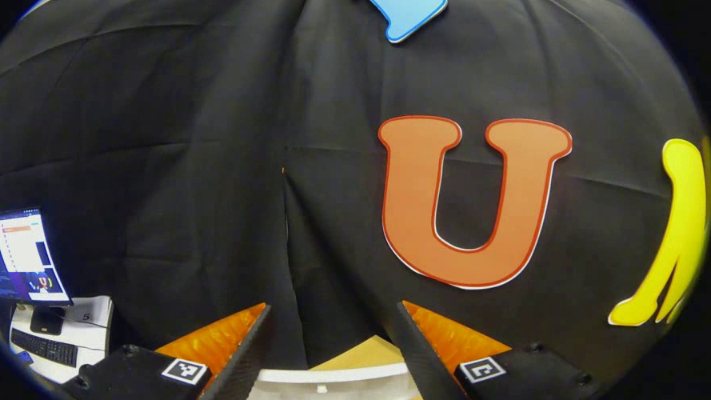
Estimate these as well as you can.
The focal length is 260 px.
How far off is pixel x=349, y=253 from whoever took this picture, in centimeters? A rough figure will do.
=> 52cm
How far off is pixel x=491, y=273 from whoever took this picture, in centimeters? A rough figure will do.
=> 32cm
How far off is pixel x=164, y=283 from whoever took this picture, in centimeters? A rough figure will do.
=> 56cm
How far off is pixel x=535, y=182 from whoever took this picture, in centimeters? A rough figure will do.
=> 28cm
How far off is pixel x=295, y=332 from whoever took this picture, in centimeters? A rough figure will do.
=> 72cm
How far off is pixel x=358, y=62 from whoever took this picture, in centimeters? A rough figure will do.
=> 47cm
